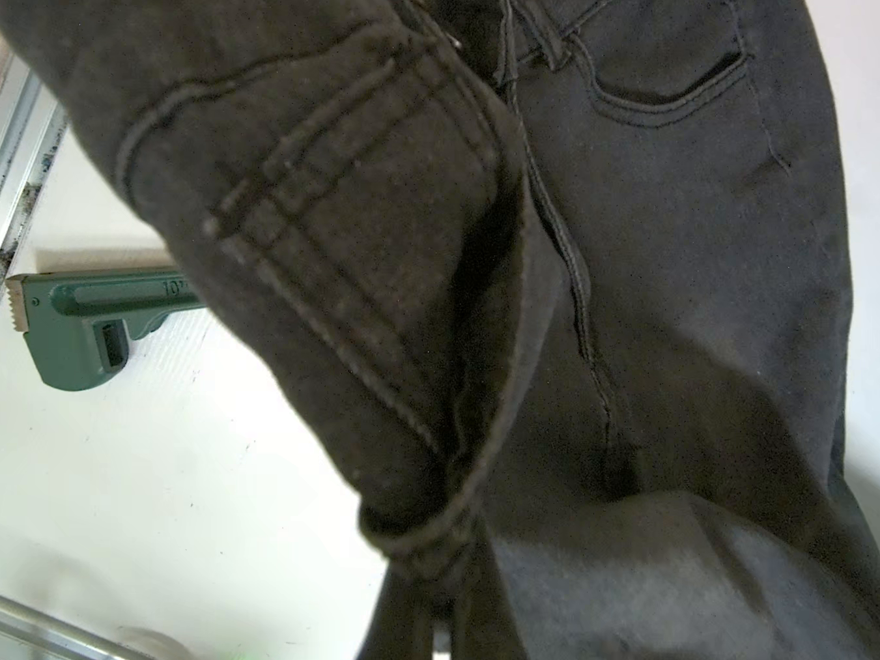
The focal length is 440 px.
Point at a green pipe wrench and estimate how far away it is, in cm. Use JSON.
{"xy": [90, 324], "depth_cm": 22.9}
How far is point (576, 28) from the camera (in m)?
0.200
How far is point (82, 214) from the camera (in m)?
0.236
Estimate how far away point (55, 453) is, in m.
0.266
